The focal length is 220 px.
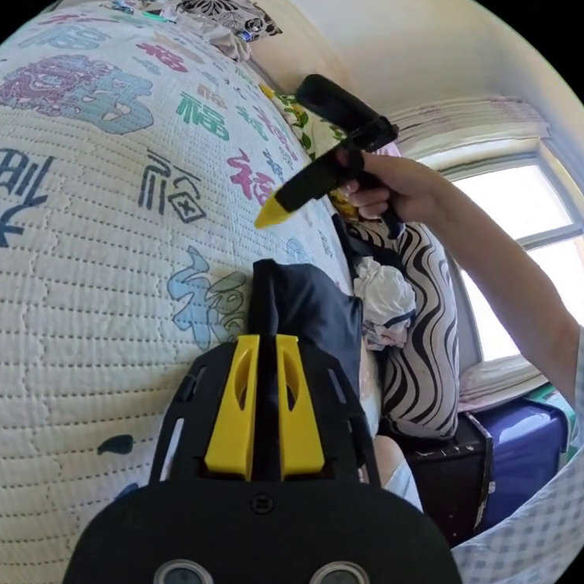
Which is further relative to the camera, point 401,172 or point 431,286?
point 431,286

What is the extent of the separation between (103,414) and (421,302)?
84.8 centimetres

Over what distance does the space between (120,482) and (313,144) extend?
4.168ft

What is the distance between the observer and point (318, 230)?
1.662 feet

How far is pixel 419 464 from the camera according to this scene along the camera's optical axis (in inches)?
18.84

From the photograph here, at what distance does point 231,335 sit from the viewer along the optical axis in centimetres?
16.2

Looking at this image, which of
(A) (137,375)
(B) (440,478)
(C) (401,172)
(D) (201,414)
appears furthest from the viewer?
(B) (440,478)

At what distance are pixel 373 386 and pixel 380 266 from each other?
0.39 meters

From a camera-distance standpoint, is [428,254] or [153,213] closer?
[153,213]

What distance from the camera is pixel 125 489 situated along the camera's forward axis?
56mm

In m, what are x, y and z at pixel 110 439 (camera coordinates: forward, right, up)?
(0.065, -0.087, -0.067)

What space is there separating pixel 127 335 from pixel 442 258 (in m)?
1.15

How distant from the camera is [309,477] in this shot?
0.05 metres

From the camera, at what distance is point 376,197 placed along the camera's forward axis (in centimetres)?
22.1

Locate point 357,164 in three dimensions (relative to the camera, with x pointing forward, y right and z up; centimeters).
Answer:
(18.7, 6.2, 12.1)

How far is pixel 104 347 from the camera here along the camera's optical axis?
0.08 metres

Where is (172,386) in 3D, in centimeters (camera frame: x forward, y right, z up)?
(10.6, -6.9, -5.3)

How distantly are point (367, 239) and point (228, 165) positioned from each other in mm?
946

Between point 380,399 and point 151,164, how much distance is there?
73.5 cm

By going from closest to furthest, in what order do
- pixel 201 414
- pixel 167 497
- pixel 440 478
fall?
pixel 167 497 < pixel 201 414 < pixel 440 478

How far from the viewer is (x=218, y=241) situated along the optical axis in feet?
0.61

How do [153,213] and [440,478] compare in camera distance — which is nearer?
[153,213]

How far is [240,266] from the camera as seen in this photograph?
201 millimetres
